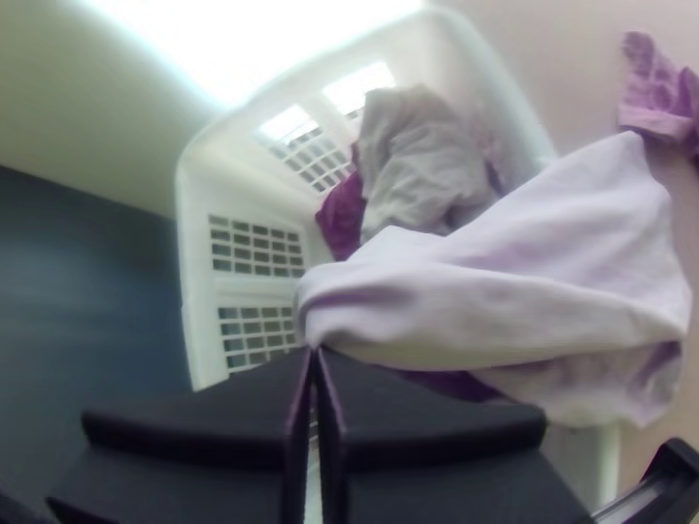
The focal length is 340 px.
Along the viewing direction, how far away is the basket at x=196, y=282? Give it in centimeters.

The depth is 37.5 centimetres.

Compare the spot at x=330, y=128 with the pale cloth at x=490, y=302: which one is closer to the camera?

Closer: the pale cloth at x=490, y=302

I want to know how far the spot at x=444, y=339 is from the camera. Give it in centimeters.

Approximately 11.5 centimetres.

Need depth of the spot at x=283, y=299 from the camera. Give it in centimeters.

About 51.0 centimetres.

